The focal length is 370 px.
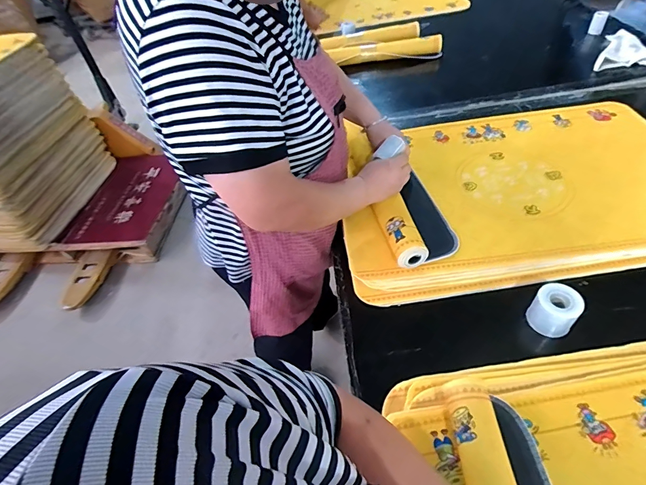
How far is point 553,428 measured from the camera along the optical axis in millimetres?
518

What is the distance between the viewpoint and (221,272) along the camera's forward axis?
840 mm

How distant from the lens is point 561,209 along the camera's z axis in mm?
787

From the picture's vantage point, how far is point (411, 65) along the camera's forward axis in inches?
58.24

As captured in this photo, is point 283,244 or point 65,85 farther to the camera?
point 65,85

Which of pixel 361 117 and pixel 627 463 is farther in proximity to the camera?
pixel 361 117

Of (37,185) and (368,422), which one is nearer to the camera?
(368,422)

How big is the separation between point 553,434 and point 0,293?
2.739 metres

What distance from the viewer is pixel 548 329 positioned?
64.8 cm

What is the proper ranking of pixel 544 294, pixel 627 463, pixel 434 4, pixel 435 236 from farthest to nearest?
1. pixel 434 4
2. pixel 435 236
3. pixel 544 294
4. pixel 627 463

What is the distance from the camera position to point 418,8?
178.6cm

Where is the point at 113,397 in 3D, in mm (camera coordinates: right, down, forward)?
(-109, 80, 193)

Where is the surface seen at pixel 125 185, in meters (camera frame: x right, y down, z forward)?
(-1.282, -0.368, 2.413)

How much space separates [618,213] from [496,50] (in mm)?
992

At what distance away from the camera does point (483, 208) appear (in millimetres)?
808

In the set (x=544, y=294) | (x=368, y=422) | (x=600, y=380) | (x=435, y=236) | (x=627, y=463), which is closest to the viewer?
(x=368, y=422)

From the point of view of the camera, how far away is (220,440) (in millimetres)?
206

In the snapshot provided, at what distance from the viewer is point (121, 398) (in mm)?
195

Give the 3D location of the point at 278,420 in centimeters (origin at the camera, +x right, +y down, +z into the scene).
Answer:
(-2.9, 11.6, 24.3)

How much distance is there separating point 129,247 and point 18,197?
1.895ft

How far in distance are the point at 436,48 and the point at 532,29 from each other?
18.89 inches

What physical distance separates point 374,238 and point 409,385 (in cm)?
29.1

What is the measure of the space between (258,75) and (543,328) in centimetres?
62.4
